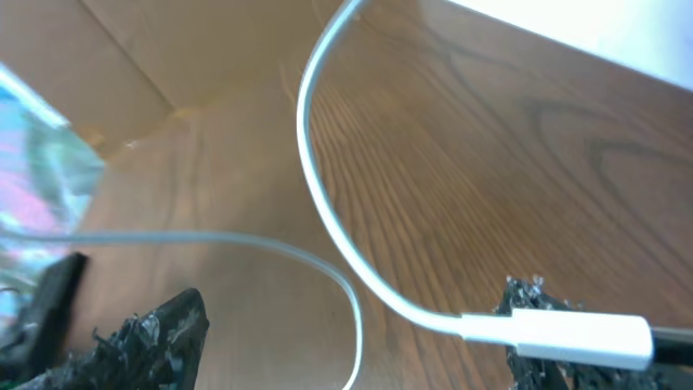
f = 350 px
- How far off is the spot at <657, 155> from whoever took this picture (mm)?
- About 293 millimeters from the camera.
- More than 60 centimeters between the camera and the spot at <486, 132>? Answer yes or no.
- no
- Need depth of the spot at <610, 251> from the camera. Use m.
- Around 0.257 meters.
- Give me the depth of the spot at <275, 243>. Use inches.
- About 15.9 inches.
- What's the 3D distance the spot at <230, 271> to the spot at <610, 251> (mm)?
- ~360 millimeters
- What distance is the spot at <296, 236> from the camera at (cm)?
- 39.7 centimeters or so.
